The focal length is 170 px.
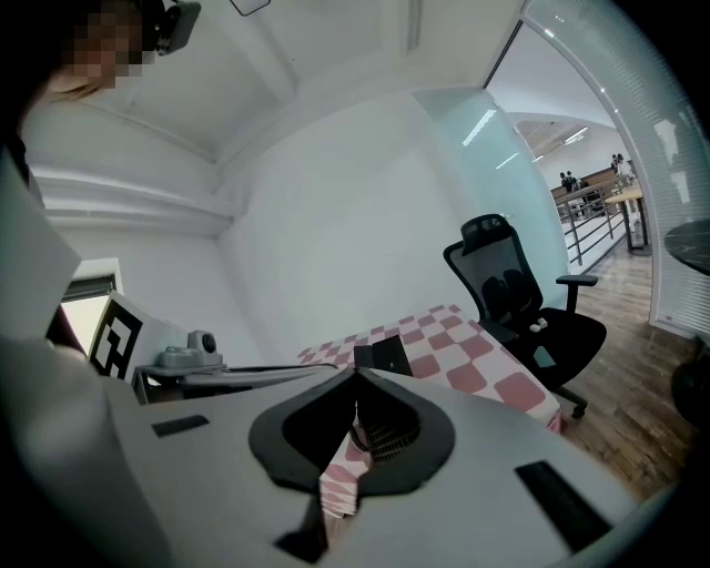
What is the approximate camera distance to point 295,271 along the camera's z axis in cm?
137.4

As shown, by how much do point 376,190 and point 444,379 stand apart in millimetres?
1298

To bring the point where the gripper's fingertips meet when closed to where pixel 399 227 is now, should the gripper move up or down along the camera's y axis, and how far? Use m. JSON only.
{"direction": "up", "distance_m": 0.474}

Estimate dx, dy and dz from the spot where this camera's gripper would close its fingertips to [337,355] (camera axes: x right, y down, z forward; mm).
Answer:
(-71, 242, 540)

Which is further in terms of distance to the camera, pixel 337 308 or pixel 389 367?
pixel 337 308

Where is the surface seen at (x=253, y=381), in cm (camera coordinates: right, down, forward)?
(-6.7, 6.3, 8.9)

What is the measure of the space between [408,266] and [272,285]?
46.65 inches

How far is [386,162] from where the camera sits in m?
1.164

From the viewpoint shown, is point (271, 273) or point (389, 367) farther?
point (271, 273)

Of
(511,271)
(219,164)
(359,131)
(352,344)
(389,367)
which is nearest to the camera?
(389,367)

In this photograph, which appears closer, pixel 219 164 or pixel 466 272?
pixel 466 272

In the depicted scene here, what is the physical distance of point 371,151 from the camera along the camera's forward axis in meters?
1.166

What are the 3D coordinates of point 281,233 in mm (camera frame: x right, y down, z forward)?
(-659, -431, 1353)

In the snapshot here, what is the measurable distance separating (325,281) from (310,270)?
16.2 cm

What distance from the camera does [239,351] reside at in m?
1.295

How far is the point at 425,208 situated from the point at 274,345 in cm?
182.5

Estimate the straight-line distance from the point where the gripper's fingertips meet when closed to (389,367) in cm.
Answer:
26.6

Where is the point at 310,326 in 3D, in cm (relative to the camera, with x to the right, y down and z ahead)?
(-41.3, 38.5, 141.8)

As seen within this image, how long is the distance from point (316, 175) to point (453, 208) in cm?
113.9

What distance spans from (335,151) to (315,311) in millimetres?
1382

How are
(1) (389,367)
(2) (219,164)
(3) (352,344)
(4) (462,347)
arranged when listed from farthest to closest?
(2) (219,164) → (3) (352,344) → (4) (462,347) → (1) (389,367)

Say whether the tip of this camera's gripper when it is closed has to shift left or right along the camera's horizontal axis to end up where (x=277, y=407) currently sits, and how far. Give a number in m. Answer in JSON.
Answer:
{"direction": "left", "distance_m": 0.023}

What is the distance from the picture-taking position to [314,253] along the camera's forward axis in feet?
4.376

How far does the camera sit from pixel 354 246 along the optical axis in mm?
1286

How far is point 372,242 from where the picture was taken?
1264mm

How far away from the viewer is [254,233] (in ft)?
4.557

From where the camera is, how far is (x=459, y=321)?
19.87 inches
